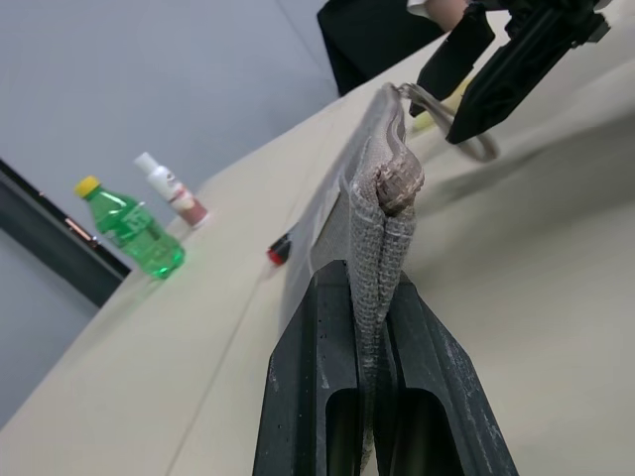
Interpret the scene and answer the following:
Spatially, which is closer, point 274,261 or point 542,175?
point 542,175

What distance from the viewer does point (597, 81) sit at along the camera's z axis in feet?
0.900

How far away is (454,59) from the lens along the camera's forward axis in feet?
0.843

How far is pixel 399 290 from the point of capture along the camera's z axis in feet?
0.245

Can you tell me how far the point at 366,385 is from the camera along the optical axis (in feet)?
0.213

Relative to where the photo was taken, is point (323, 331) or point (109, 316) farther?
point (109, 316)

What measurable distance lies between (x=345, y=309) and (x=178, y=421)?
0.874 ft

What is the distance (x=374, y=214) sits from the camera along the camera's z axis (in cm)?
6.7

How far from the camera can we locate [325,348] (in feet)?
0.207

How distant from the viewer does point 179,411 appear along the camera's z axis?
0.293 meters

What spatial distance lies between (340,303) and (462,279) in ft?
0.526

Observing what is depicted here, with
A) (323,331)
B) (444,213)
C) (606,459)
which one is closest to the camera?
(323,331)

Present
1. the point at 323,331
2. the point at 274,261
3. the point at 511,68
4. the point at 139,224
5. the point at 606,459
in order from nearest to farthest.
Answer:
the point at 323,331 → the point at 606,459 → the point at 511,68 → the point at 274,261 → the point at 139,224

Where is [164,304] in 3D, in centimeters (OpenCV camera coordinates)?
(-19.1, 8.1, 48.9)

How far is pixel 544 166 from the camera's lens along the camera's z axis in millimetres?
242

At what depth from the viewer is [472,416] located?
58mm

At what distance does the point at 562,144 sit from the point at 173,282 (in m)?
0.471

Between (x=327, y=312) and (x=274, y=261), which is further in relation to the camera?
(x=274, y=261)

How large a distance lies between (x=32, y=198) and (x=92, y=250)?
0.177m

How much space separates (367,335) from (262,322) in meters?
0.259

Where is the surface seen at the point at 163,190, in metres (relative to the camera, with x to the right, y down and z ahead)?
(-0.257, -0.082, 0.651)

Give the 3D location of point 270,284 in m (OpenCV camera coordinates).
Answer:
(-0.043, 0.040, 0.357)

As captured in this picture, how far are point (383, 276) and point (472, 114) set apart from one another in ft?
0.564
